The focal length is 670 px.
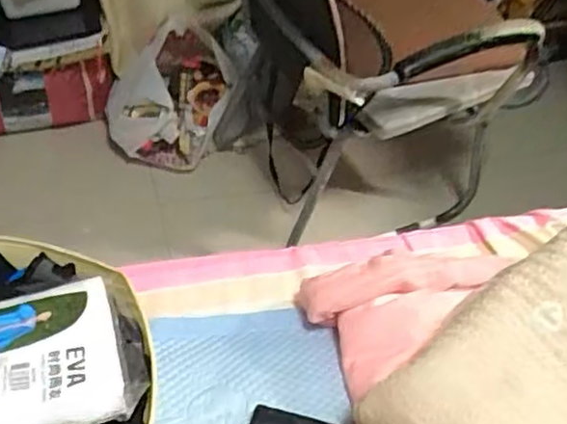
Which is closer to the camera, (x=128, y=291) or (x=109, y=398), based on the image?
(x=109, y=398)

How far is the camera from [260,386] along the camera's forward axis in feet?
2.783

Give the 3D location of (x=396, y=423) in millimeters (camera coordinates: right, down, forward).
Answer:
(116, 223, 727)

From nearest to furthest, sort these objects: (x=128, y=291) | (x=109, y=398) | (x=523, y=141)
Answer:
(x=109, y=398), (x=128, y=291), (x=523, y=141)

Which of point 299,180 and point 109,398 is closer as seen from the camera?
point 109,398

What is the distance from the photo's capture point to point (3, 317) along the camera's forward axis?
2.129ft

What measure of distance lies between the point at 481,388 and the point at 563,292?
0.179 metres

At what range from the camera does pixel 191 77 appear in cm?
186.6

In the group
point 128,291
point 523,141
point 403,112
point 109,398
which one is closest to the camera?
point 109,398

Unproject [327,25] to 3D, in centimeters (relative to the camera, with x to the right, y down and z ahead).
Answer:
(7.8, -37.2, 145.6)

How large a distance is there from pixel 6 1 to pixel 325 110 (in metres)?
0.881

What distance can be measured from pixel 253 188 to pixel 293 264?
942mm

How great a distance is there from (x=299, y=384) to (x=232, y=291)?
181mm

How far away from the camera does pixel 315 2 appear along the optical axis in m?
1.406

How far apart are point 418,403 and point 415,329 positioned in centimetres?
14.6

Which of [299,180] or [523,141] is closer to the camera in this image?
[299,180]

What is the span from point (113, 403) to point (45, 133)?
154.3 centimetres

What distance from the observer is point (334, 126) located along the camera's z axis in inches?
56.24

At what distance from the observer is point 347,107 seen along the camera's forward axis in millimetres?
1405

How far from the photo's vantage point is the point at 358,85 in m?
1.249

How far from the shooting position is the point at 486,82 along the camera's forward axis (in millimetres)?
1495

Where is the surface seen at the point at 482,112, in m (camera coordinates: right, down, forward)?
(0.391, -0.196, 1.519)

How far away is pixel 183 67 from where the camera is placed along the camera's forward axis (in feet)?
6.212
